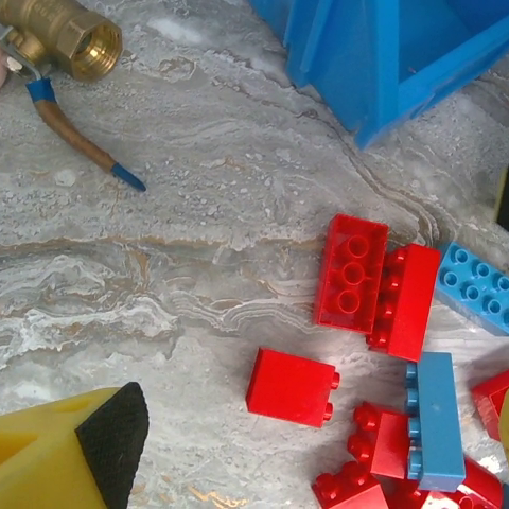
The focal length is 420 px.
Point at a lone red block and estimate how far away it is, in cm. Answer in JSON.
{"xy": [291, 387], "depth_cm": 21.0}
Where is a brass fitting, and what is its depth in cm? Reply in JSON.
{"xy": [59, 32], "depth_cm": 21.2}
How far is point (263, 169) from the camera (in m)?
0.257
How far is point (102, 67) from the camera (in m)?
0.240
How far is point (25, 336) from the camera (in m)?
0.216
